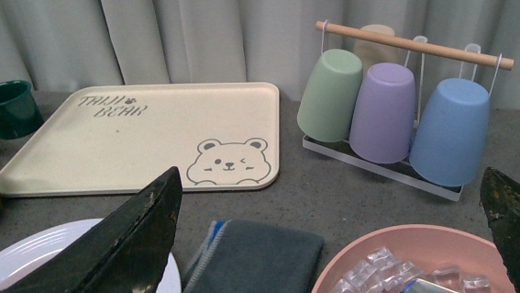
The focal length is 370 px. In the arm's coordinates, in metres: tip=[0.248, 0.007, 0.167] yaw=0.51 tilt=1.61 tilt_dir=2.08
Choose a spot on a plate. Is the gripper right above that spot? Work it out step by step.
Plate: pixel (55, 237)
Spot straight below the gripper: below the image
Error right in the image ~ -0.270 m
Error up in the image ~ 0.192 m
Image right, in the arm's axes = (cos(yaw), sin(yaw)) = (cos(0.51), sin(0.51)) = (0.873, 0.488)
Image up, in the arm's axes = (-sin(yaw), cos(yaw)) = (-0.488, 0.873)
Move = error right * image right + error up * image up = -0.270 * (0.873, 0.488) + 0.192 * (-0.488, 0.873) = (-0.329, 0.036) m
New position = tip + move = (0.248, 0.007) + (-0.329, 0.036) = (-0.081, 0.043) m
Length of the move = sqrt((-0.329)**2 + 0.036**2) = 0.331 m
Lined up (within 0.02 m)? 0.331 >= 0.02, so no
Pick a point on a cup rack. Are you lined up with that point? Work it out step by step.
Cup rack: pixel (418, 41)
Spot straight below the gripper: below the image
Error right in the image ~ 0.149 m
Error up in the image ~ 0.367 m
Image right, in the arm's axes = (cos(yaw), sin(yaw)) = (cos(0.51), sin(0.51)) = (0.873, 0.488)
Image up, in the arm's axes = (-sin(yaw), cos(yaw)) = (-0.488, 0.873)
Move = error right * image right + error up * image up = 0.149 * (0.873, 0.488) + 0.367 * (-0.488, 0.873) = (-0.049, 0.393) m
New position = tip + move = (0.248, 0.007) + (-0.049, 0.393) = (0.199, 0.400) m
Length of the move = sqrt((-0.049)**2 + 0.393**2) = 0.396 m
Lined up (within 0.02 m)? 0.396 >= 0.02, so no
